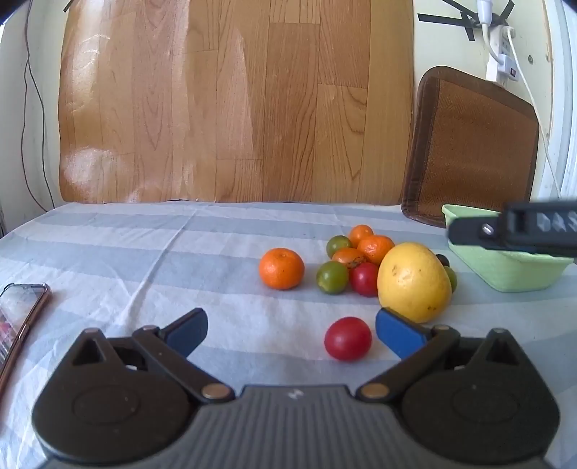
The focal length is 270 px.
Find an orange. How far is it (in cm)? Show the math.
Location: (281, 267)
Opposite edges: (259, 268), (304, 268)
Size in pixels = 304 - 259 = 45 px
Physical size ≈ 3.9 cm
Distance = focal length · physical size / size in pixels = 270 · 3.9 / 45 = 23.4 cm
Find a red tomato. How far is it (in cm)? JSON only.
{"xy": [349, 337], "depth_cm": 15.5}
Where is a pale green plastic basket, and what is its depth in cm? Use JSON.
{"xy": [507, 271], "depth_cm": 21.6}
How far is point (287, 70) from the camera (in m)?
0.390
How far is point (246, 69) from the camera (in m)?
0.387
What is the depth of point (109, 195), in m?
0.449
